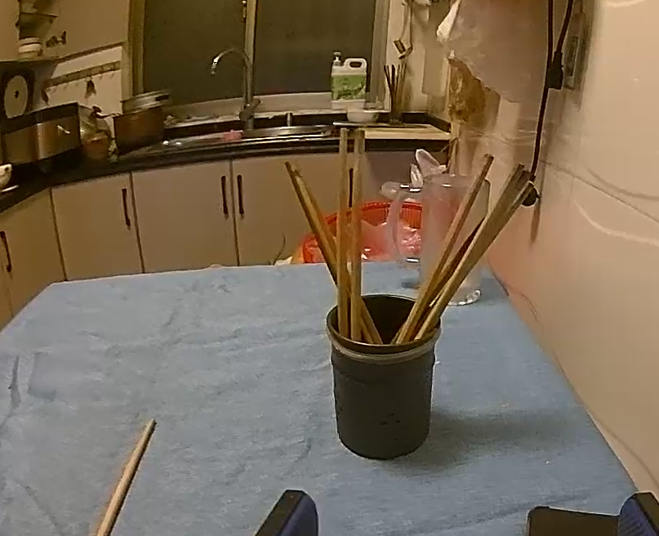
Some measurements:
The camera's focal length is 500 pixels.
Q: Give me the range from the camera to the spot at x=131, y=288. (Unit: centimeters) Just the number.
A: 68.2
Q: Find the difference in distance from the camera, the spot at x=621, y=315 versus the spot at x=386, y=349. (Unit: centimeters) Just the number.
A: 18.1
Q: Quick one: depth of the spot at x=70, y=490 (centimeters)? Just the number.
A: 33.0
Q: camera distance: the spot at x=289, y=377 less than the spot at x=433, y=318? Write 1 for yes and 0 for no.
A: 0
